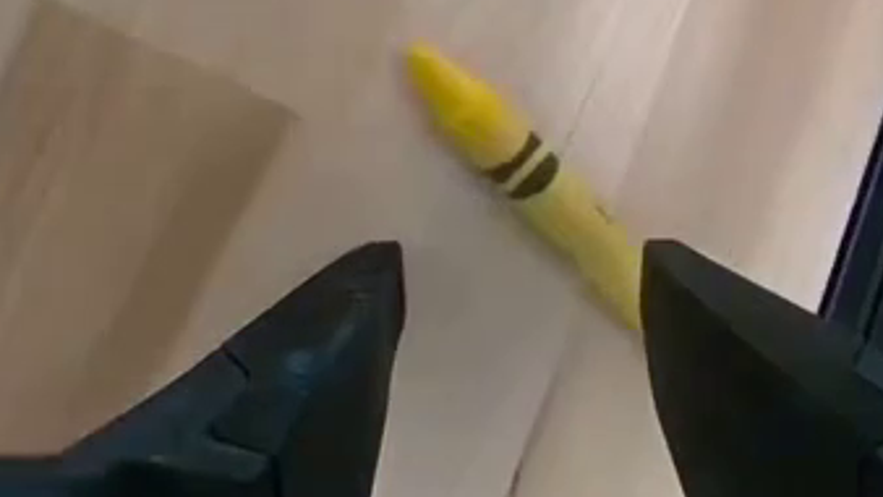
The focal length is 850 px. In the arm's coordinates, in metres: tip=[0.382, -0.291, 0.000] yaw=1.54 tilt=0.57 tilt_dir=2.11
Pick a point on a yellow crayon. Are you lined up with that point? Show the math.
Yellow crayon: pixel (513, 158)
Where the gripper would land: (487, 272)
Error right in the picture: about 0.002 m
Error up in the picture: about 0.016 m
Picture right, in the arm's axes = (cos(yaw), sin(yaw)) = (cos(1.54), sin(1.54)) = (0.031, 1.000)
Picture up, in the arm's axes = (-sin(yaw), cos(yaw)) = (-1.000, 0.031)
Move = error right * picture right + error up * picture up = 0.002 * (0.031, 1.000) + 0.016 * (-1.000, 0.031) = (-0.016, 0.002) m
Target = tip + move = (0.382, -0.291) + (-0.016, 0.002) = (0.366, -0.289) m
Distance to move = sqrt((-0.016)^2 + 0.002^2) = 0.016 m
Lined up (within 0.02 m)? 0.016 < 0.02, so yes
